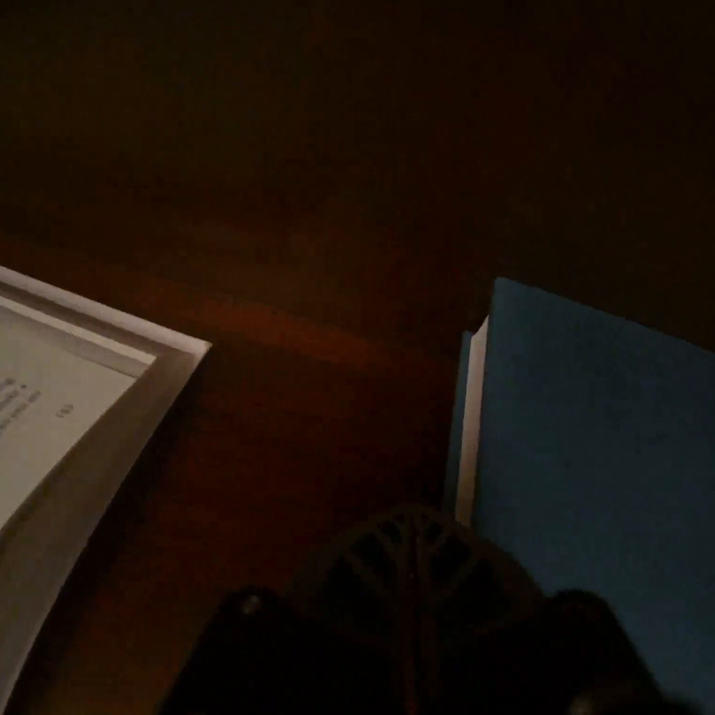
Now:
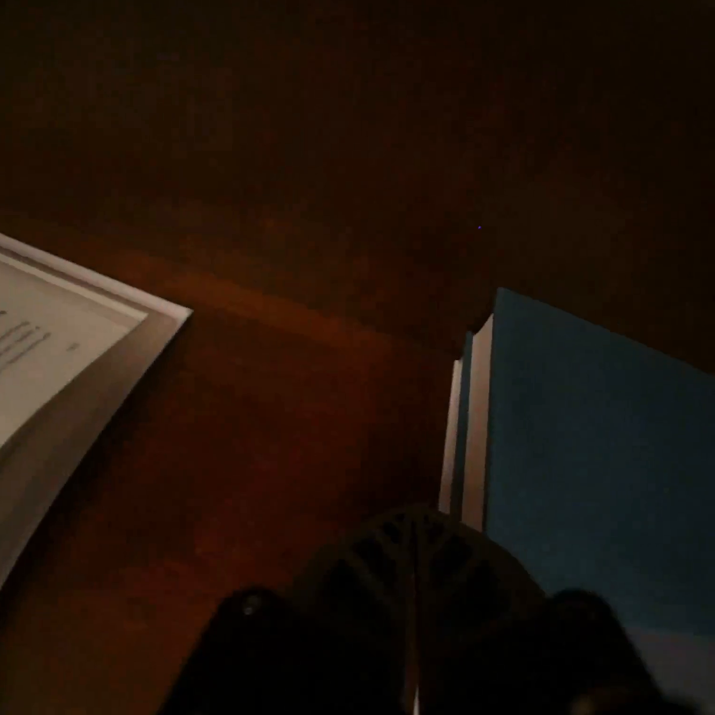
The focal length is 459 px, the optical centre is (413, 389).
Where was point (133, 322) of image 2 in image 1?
[141, 367]
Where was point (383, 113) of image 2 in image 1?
[435, 95]
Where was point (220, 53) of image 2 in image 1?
[226, 34]
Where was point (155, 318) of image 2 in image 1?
[169, 358]
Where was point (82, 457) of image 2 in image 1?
[93, 532]
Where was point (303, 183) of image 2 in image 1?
[337, 188]
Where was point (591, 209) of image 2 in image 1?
[695, 206]
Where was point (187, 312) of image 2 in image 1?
[206, 346]
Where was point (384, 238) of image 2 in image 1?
[436, 250]
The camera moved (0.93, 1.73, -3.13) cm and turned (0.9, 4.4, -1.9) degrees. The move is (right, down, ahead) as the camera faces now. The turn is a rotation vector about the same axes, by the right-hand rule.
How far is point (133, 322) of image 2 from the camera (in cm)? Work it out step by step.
Match in image 1: (141, 367)
Lens distortion: too large to triangulate
Estimated depth ≈ 16.6 cm
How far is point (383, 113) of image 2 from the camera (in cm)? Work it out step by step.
Match in image 1: (435, 95)
Lens distortion: too large to triangulate
Estimated depth ≈ 14.9 cm
